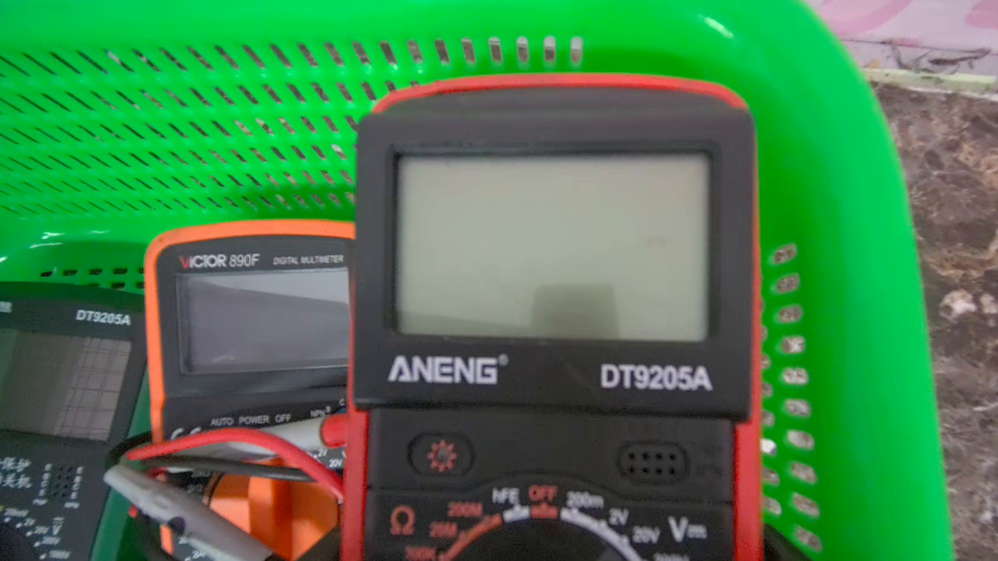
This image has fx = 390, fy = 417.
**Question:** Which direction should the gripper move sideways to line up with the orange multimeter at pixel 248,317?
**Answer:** left

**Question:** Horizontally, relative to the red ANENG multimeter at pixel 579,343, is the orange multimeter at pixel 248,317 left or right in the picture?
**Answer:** left

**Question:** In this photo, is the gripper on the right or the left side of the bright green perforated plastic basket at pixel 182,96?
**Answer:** right

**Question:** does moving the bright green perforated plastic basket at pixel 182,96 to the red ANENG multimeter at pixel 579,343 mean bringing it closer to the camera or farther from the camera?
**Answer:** closer

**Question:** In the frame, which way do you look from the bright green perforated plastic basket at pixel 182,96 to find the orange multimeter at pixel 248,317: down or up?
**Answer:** down

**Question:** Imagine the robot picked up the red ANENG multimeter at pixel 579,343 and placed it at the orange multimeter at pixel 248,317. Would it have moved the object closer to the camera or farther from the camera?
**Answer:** farther

